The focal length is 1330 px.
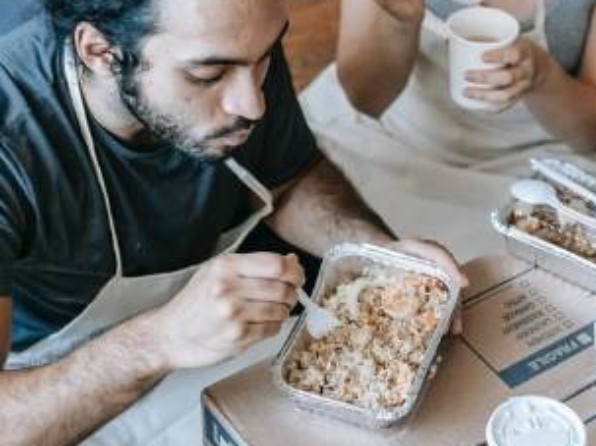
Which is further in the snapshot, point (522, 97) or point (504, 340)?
point (522, 97)

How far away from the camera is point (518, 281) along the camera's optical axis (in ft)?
4.34

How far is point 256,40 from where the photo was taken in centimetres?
125

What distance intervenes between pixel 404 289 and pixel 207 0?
1.09 feet

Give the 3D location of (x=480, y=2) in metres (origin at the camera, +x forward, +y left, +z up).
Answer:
(1.71, -0.24, 0.29)

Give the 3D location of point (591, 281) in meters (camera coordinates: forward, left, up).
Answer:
(1.29, -0.29, -0.06)

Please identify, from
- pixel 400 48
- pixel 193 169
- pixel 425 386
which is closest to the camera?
pixel 425 386

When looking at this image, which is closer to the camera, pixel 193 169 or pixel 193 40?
pixel 193 40

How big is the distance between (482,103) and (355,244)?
353 millimetres

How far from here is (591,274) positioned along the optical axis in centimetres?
129

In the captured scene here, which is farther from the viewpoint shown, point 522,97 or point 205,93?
point 522,97

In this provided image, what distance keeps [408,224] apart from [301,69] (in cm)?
80

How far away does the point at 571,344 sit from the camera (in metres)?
1.25

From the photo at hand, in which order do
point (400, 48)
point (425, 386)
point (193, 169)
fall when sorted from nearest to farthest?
1. point (425, 386)
2. point (193, 169)
3. point (400, 48)

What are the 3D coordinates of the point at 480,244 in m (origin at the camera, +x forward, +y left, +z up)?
(1.77, -0.24, -0.03)

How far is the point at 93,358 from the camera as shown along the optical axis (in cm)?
125

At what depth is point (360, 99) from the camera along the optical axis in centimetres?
183

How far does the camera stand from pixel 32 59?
1.33 m

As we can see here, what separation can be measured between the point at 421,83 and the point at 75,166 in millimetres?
699

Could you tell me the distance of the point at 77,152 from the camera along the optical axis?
1346 millimetres

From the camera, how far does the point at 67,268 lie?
4.71ft

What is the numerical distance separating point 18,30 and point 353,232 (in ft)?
1.49

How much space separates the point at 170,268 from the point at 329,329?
342mm
